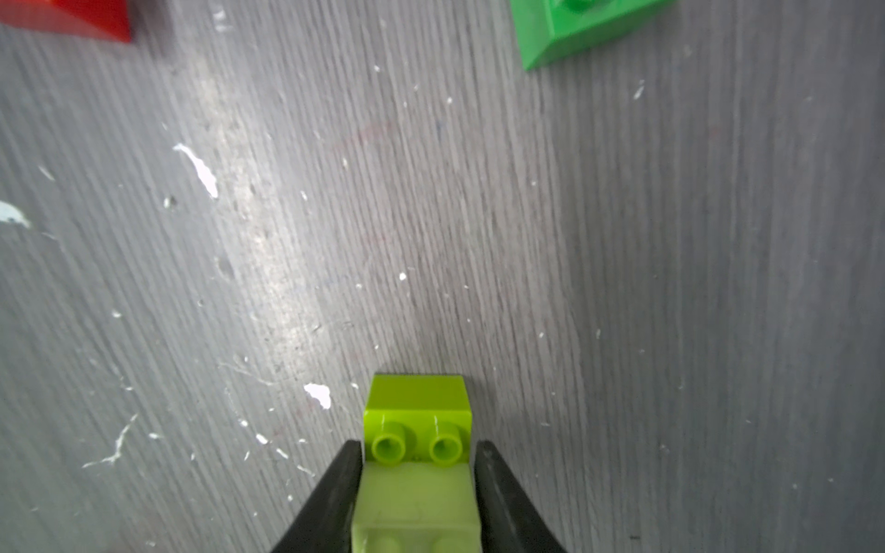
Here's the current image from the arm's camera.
Question: Does the green brick at [416, 417] have a width larger than 1.3 cm? (Y/N)
Answer: Y

Question: Find the distance between the green brick at [416, 417] and the camera.
Answer: about 8.5 cm

